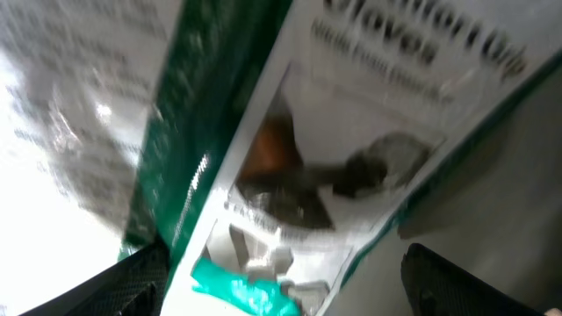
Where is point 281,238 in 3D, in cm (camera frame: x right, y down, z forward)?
(-0.1, 2.3, 8.2)

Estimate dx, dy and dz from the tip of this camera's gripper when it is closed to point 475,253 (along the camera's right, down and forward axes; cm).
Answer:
(6.8, 0.0, 0.3)

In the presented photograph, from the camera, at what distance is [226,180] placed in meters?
0.072

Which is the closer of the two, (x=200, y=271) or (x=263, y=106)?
(x=263, y=106)

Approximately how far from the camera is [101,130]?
71 mm

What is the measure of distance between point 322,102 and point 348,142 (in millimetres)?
12

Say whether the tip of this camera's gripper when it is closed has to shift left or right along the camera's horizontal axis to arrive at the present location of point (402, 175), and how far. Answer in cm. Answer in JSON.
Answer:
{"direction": "right", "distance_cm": 3.3}

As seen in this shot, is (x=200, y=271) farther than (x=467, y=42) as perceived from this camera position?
Yes

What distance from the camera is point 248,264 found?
3.44 inches

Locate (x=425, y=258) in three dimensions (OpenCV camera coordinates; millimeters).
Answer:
(41, 29, 81)

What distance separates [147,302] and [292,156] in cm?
6.5

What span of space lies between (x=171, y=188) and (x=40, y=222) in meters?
0.044

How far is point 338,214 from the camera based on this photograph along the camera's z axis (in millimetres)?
79

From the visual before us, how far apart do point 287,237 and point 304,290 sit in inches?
1.11

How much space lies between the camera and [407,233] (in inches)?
3.71

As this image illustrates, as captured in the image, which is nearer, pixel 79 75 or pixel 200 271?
pixel 79 75

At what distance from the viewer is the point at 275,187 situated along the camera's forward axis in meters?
0.073

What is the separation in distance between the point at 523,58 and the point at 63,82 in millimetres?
105

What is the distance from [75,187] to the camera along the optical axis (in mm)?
78

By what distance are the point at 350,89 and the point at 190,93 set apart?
36mm

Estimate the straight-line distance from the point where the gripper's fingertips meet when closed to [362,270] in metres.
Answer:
0.030

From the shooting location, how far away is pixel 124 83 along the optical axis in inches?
2.59

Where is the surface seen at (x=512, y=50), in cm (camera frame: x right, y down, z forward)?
(5.0, -2.4, 6.2)

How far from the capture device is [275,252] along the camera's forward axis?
3.36 inches
